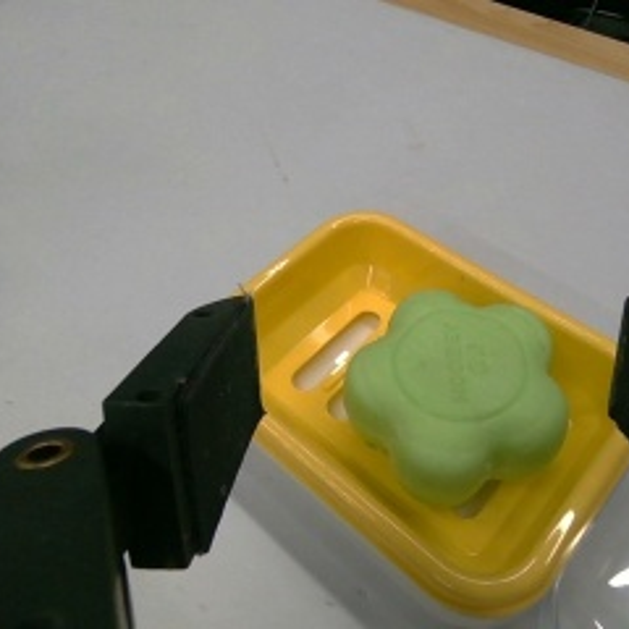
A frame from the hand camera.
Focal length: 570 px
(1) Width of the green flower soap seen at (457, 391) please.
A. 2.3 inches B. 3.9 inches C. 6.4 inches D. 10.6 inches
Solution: A.
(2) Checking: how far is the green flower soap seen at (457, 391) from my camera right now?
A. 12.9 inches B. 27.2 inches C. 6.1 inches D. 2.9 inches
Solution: C.
